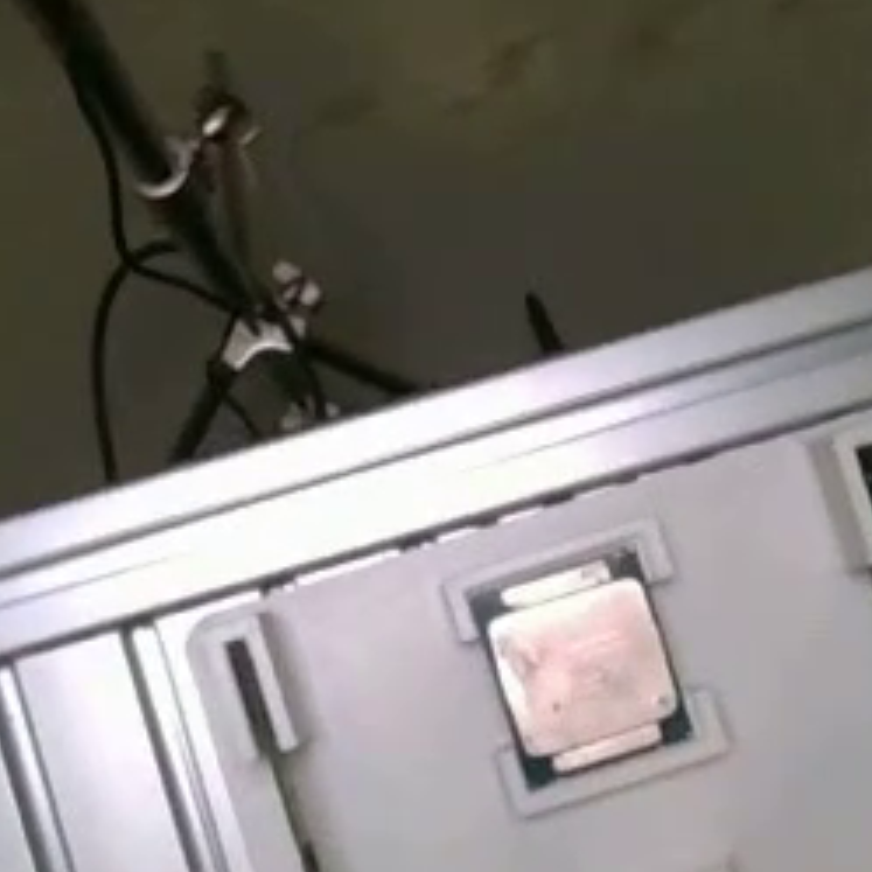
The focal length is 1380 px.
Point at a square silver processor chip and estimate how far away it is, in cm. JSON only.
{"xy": [576, 639], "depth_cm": 35.4}
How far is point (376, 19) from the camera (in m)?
1.276
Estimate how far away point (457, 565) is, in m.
0.369
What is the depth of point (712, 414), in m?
0.378
